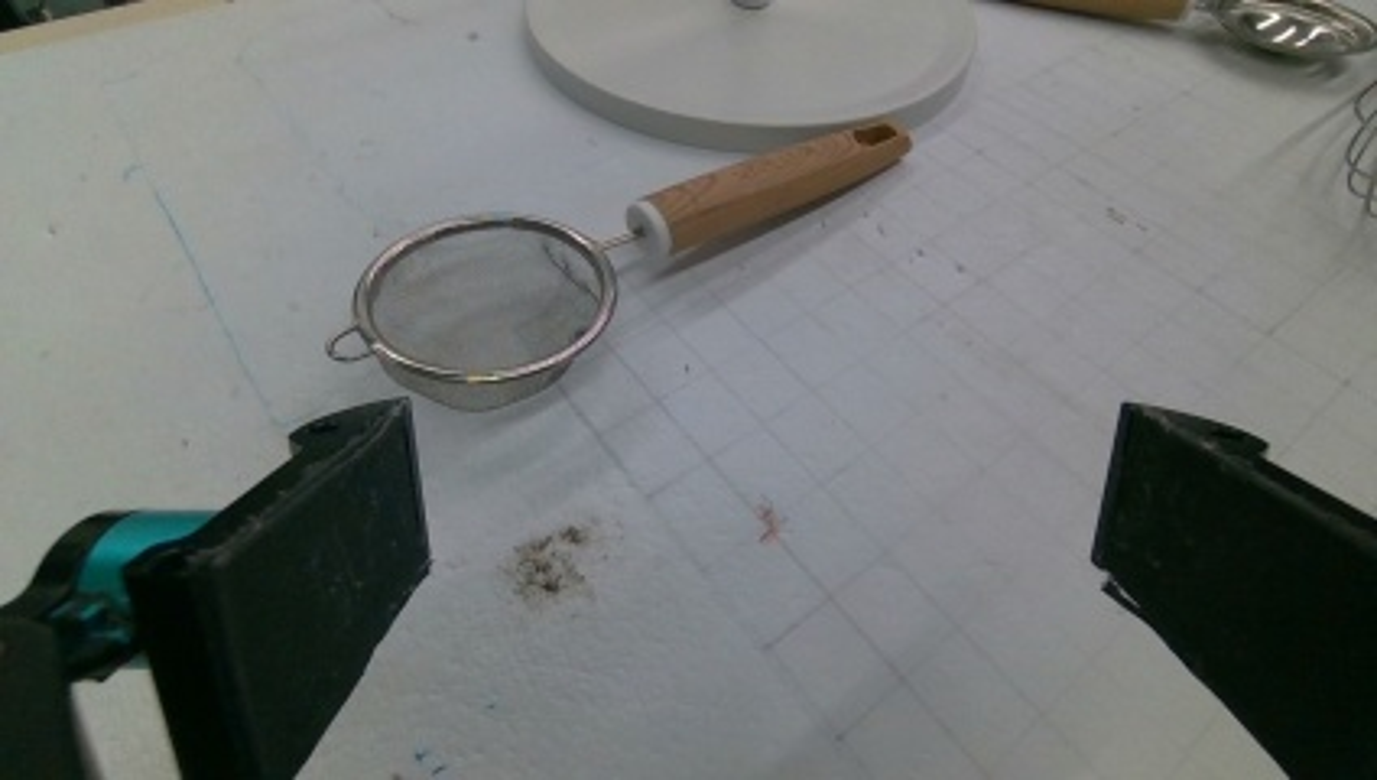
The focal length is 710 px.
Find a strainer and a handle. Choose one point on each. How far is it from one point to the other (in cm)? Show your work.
Strainer: pixel (485, 297), depth ≈ 22.3 cm
Handle: pixel (725, 203), depth ≈ 22.2 cm
Gap in the image plane ≈ 8.2 cm
Depth gap = 22.3 − 22.2 = 0.1 cm
Straight-line distance = √(gap in the image plane² + depth gap²) = √(8.2² + 0.1²) = 8.2 cm
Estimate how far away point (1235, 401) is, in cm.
21.0
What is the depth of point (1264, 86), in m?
0.322
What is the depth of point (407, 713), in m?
0.150
